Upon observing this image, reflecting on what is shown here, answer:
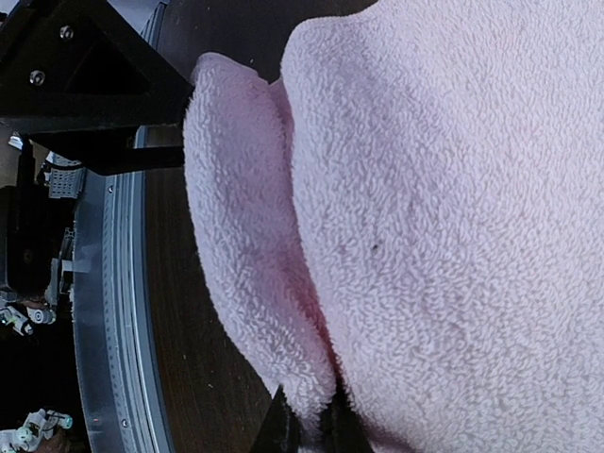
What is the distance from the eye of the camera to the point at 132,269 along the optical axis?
0.884ft

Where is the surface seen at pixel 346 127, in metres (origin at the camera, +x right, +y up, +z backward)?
(0.011, 0.028, -0.088)

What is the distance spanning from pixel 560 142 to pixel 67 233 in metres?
0.879

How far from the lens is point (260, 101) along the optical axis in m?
0.102

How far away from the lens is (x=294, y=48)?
0.098m

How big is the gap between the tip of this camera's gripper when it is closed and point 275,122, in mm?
90

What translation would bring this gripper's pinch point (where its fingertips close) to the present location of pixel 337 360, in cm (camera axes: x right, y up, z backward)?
(0.7, 1.8, 1.2)

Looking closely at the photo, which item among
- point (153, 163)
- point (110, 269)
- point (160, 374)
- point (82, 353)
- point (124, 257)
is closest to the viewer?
point (153, 163)

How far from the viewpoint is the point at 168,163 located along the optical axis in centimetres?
15.0

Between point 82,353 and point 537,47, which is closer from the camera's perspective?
point 537,47

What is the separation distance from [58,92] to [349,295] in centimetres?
12.8

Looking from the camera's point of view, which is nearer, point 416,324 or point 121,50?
point 416,324

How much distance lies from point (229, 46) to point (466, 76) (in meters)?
0.177

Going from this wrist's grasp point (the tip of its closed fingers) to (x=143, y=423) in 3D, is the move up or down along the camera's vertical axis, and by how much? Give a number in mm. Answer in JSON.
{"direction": "down", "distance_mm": 130}

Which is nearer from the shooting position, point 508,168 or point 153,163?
point 508,168

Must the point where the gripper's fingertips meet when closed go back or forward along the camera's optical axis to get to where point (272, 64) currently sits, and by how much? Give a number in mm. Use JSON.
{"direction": "forward", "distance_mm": 64}

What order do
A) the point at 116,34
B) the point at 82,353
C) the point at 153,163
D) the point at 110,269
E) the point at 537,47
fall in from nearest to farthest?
the point at 537,47 → the point at 116,34 → the point at 153,163 → the point at 110,269 → the point at 82,353

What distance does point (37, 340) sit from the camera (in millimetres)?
675

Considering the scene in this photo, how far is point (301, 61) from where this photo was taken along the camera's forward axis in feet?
0.314

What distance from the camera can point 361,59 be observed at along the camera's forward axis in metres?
0.092

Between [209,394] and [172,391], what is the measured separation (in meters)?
0.056

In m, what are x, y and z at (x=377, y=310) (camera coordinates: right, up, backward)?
(0.017, -0.021, -0.075)

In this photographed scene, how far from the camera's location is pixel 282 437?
0.203 feet

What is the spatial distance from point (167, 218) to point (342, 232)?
176mm

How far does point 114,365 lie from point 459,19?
408 millimetres

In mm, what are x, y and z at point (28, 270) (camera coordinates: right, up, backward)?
(-137, -23, -115)

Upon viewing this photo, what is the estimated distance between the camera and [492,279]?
2.57 inches
